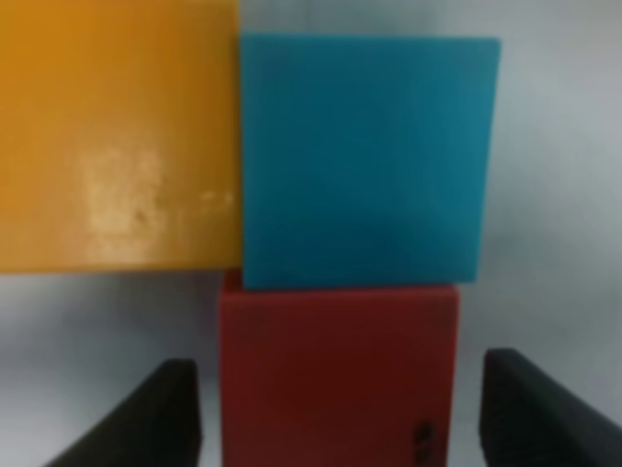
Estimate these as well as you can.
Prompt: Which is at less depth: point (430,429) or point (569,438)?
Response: Point (569,438).

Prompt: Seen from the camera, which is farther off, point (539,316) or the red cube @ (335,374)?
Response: Point (539,316).

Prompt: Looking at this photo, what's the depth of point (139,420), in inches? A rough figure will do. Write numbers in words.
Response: Four inches.

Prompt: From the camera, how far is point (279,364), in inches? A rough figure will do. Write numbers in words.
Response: Four inches.

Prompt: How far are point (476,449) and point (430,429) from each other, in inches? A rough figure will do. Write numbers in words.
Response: Two inches.

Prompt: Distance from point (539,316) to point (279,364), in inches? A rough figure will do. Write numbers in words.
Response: Three inches.

